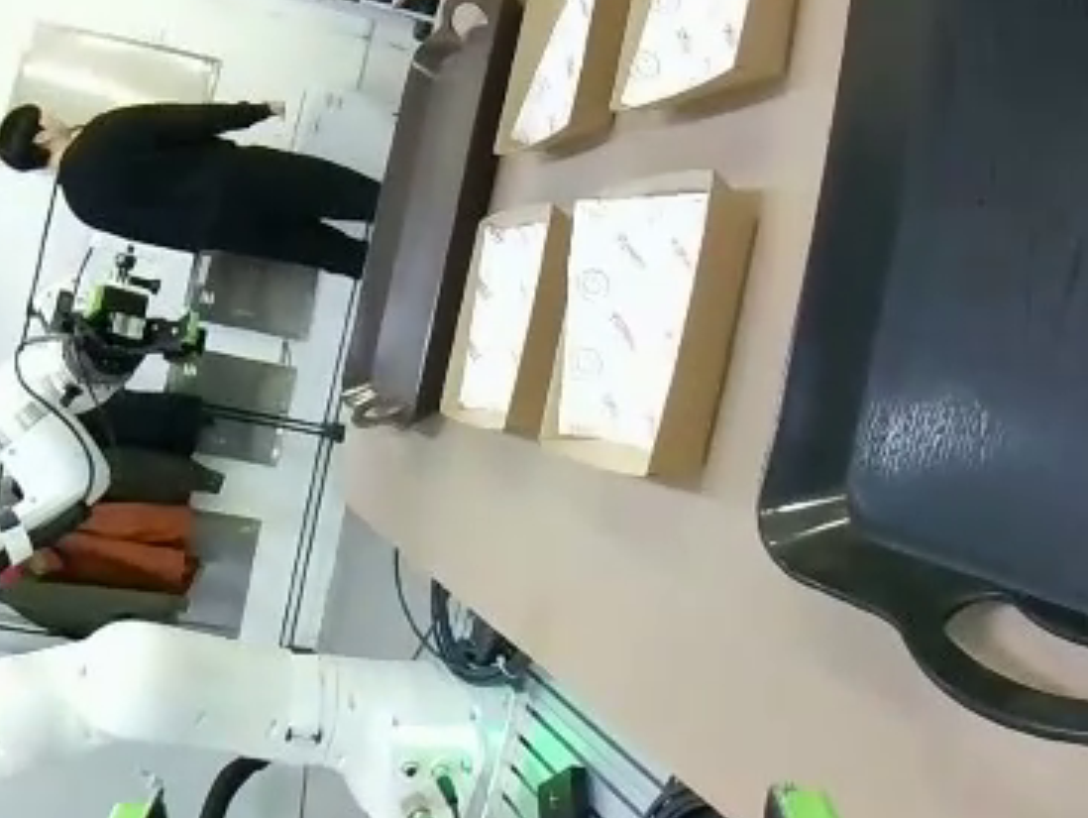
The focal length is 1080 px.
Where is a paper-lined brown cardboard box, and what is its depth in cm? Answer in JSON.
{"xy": [503, 346], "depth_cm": 71.6}
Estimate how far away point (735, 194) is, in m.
0.472
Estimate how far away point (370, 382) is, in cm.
106.2
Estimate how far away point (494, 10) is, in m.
0.847
